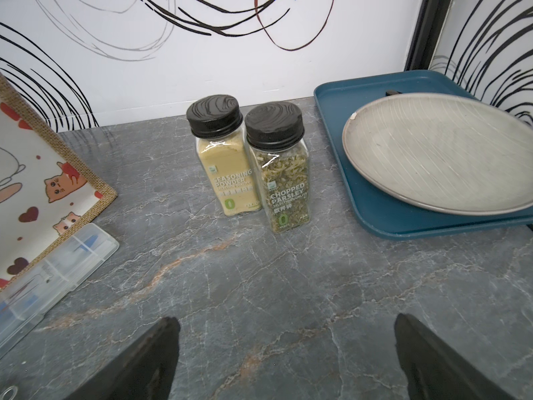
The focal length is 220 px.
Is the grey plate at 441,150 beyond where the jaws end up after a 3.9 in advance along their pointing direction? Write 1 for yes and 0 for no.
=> 1
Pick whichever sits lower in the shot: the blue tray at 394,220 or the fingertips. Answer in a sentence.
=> The fingertips are lower in the shot.
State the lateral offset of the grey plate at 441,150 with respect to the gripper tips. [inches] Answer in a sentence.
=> It's 6.9 in to the right.
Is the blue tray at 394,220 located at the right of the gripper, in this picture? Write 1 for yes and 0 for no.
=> 1
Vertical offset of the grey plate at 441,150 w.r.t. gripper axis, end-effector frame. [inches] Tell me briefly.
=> 0.8 in up in the wrist view.
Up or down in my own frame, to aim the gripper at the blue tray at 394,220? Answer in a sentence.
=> Move down.
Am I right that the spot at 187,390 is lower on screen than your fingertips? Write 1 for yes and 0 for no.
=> 1.
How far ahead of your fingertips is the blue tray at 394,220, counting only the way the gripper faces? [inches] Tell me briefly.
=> 4.7 in more.
